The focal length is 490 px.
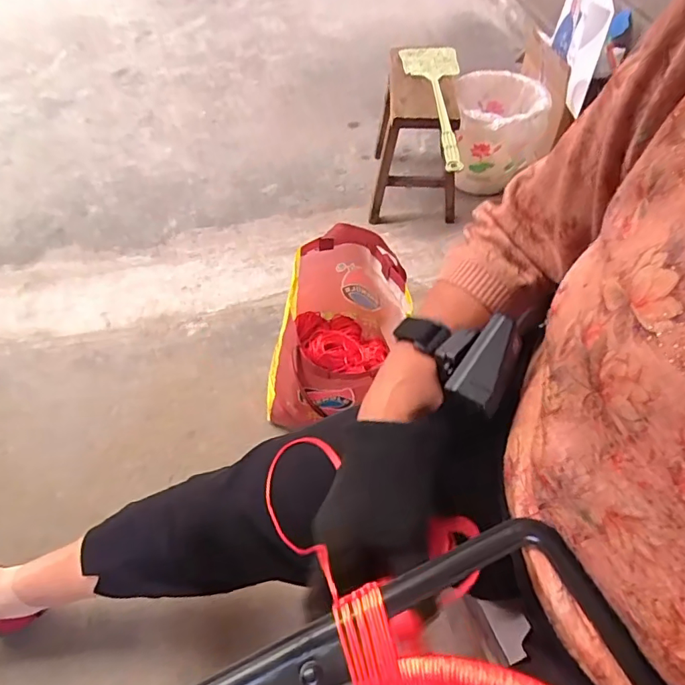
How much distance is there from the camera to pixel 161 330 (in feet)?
3.461

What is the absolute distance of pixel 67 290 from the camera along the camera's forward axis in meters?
1.159

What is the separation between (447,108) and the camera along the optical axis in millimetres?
985

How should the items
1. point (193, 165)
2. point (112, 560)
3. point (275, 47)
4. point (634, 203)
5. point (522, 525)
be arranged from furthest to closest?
point (275, 47)
point (193, 165)
point (112, 560)
point (522, 525)
point (634, 203)

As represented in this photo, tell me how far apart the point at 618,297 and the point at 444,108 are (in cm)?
84.5

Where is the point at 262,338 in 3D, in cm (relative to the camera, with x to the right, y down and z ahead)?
(-16.6, -0.9, 101.5)

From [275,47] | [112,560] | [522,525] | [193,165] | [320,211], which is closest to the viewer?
[522,525]

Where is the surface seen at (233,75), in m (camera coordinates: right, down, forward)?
(-0.350, -0.858, 1.572)

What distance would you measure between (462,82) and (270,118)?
60.8 centimetres

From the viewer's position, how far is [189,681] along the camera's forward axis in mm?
661

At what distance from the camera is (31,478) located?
2.650 feet

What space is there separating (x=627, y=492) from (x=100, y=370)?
3.224ft

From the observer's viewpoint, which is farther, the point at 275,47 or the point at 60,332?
the point at 275,47

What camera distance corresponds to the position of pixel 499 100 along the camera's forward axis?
1.133 m

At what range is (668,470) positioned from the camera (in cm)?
21.2

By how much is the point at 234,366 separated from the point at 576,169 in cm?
78.7

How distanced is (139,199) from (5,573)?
970 millimetres

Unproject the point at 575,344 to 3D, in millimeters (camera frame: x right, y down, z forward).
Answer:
(121, 1, 255)

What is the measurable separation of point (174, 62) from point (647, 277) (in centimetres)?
187.4

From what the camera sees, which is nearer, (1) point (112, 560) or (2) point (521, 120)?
(1) point (112, 560)

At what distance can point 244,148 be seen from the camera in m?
1.408

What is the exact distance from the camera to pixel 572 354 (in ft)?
0.845
